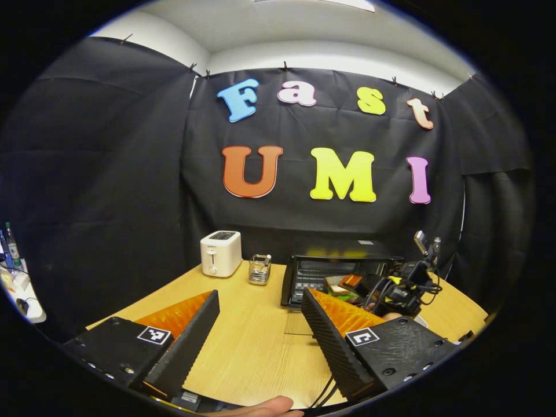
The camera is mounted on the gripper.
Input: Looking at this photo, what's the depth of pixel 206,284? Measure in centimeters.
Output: Estimated at 52.7 cm.
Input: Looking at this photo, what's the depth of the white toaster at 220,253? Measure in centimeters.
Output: Estimated at 57.7 cm.
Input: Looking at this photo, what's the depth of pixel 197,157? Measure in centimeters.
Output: Estimated at 84.4 cm.
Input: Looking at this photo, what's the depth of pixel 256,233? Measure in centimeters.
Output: Estimated at 83.8 cm.
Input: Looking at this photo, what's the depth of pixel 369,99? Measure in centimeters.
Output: Estimated at 82.1 cm.
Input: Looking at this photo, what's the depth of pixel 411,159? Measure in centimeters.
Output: Estimated at 75.4 cm.
